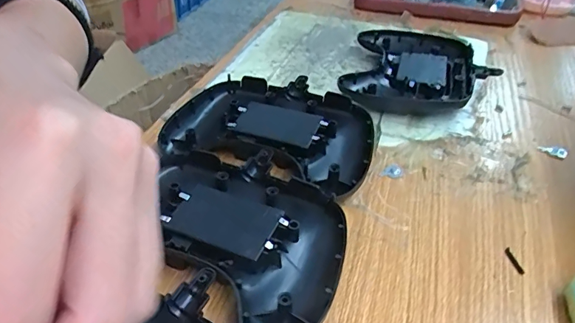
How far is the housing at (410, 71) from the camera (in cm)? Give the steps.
Opposite edges: (337, 83), (503, 70)
Real size ≈ 13.0 cm
Size in the image = √((503 - 337)² + (83 - 70)²) = 167 px
Focal length ≈ 440 px
Distance = focal length × real size / size in the image = 440 × 13.0 / 167 = 34.3 cm
